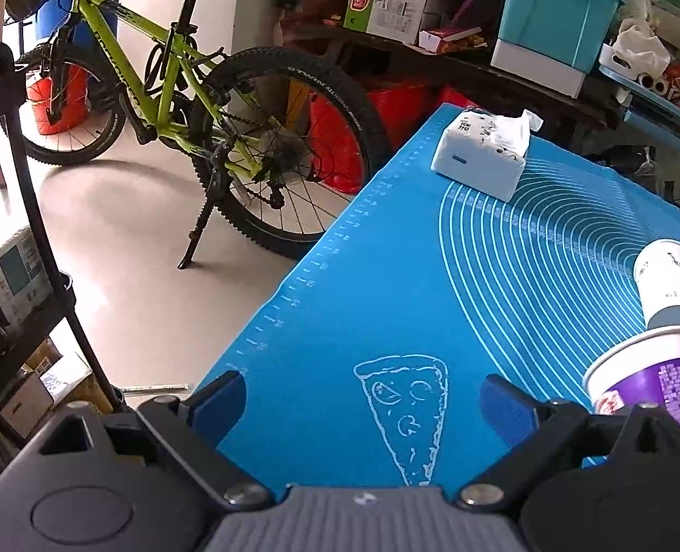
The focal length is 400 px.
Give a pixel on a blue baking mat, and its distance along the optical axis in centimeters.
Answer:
(392, 280), 26.4 centimeters

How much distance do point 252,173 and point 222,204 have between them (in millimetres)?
175

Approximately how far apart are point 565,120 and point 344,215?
1.03 metres

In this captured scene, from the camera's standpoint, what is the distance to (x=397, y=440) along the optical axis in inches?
7.09

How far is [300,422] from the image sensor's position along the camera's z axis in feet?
0.60

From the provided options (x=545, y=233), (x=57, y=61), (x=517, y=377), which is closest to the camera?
(x=517, y=377)

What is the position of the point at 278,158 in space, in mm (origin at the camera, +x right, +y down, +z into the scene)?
(-124, -233, 774)

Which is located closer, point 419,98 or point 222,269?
point 222,269

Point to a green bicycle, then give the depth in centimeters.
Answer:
(166, 91), 77.4 centimeters

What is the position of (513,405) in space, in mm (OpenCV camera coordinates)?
(55, 42, 116)

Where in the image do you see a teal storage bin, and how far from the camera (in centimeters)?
(554, 21), 77.2 centimeters

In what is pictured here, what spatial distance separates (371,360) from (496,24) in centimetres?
109.9

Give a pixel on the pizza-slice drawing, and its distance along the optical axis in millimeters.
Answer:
(406, 415), 191 millimeters

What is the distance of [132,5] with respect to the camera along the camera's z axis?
3.545 feet

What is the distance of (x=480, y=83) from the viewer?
995 mm

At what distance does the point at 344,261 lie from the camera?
0.890 feet

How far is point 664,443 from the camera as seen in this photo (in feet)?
0.22

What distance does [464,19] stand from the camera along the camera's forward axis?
90.7 cm

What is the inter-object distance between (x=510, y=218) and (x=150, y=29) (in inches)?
31.58

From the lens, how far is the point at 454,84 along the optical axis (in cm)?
105.3

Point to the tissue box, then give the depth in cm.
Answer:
[484, 159], 35.9 cm

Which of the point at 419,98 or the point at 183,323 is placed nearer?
the point at 183,323
